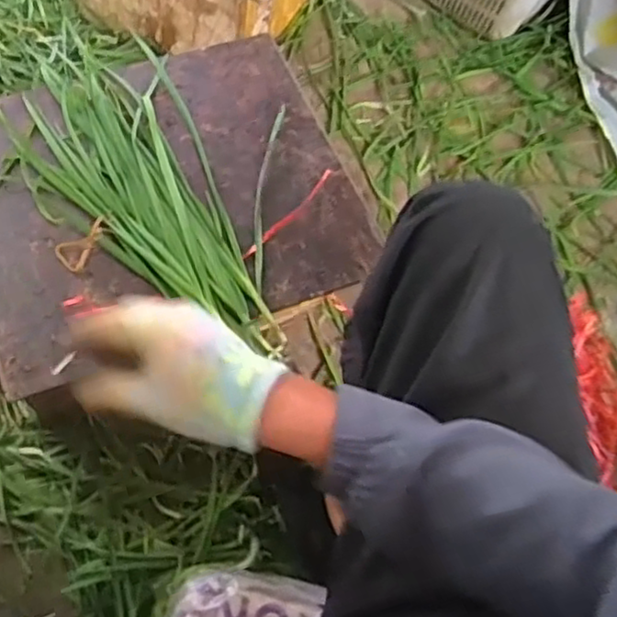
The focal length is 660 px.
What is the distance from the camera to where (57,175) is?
0.709 meters

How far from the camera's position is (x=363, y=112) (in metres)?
1.165

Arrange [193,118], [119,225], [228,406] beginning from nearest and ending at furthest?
[228,406] < [119,225] < [193,118]

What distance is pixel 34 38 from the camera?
1.048m

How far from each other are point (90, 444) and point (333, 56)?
0.804m

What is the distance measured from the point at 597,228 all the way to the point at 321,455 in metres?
0.914

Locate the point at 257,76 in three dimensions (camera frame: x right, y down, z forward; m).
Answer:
(-0.071, -0.309, 0.841)

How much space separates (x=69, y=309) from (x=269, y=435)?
34.1cm

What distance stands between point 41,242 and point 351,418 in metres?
0.438

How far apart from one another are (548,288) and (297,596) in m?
0.377

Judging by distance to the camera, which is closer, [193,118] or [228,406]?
[228,406]

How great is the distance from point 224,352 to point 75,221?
0.370 meters

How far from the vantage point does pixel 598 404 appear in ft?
3.396

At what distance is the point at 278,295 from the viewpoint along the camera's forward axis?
28.85 inches

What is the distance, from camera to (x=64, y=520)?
821 millimetres

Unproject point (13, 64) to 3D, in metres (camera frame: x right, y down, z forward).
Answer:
(-0.501, -0.412, 1.000)

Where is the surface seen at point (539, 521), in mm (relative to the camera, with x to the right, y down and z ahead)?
(118, 111, 407)

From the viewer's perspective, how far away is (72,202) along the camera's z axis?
706 millimetres

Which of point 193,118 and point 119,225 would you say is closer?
point 119,225

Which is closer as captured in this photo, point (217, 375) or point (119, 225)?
point (217, 375)

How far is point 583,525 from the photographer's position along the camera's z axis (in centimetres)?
42.0

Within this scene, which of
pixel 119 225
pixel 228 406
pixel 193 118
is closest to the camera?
pixel 228 406

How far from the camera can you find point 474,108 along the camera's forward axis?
1.191 m
